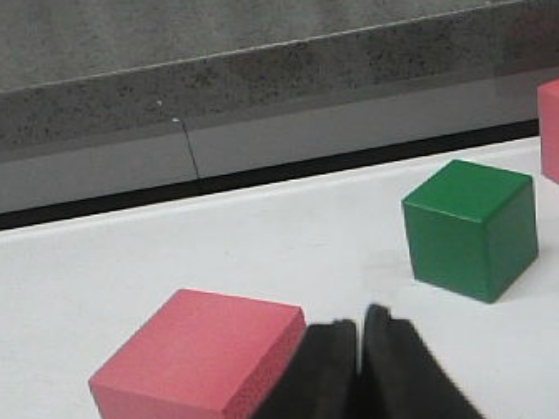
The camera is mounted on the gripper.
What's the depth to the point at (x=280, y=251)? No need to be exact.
Roughly 48 centimeters.
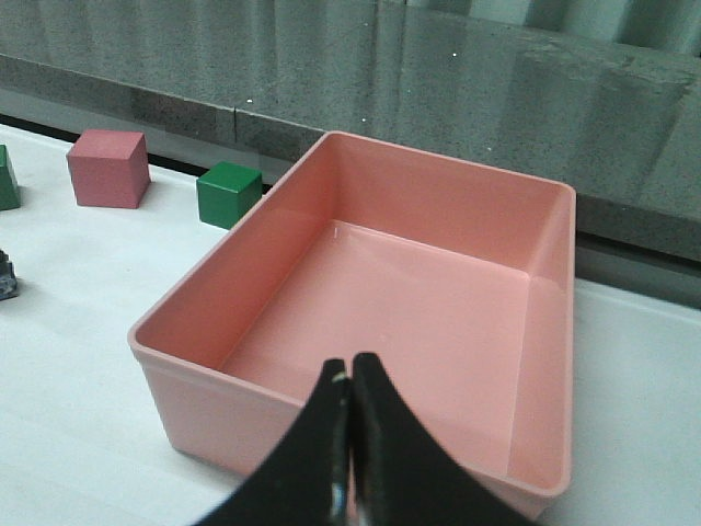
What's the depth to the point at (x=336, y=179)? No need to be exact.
Roughly 55 centimeters.
